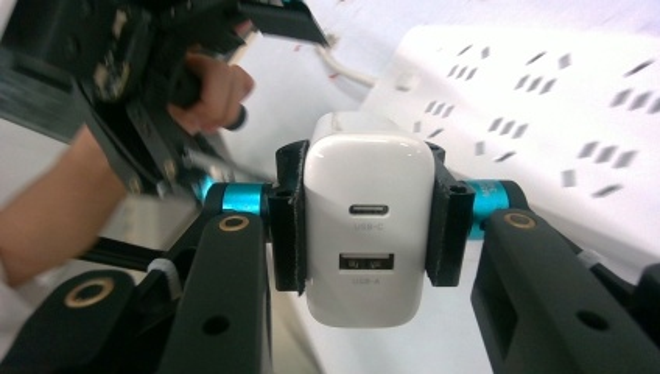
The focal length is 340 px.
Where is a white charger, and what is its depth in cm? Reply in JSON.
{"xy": [369, 164], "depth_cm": 8.7}
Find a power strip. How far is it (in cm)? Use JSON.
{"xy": [534, 100], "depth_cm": 16.2}
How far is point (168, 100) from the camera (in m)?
0.182
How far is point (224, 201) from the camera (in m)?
0.092
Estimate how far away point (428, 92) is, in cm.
20.7
